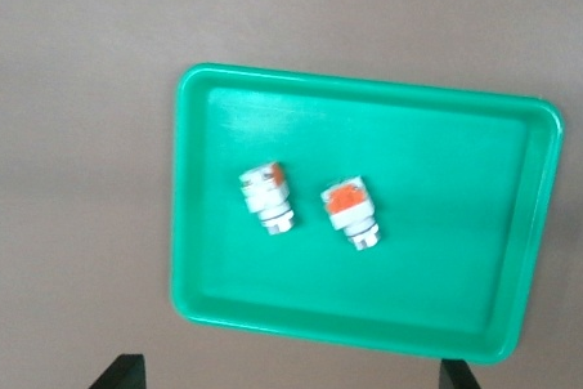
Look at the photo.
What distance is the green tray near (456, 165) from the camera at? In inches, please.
Approximately 18.1 in.
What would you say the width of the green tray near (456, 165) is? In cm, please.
Around 33.9 cm, I'd say.
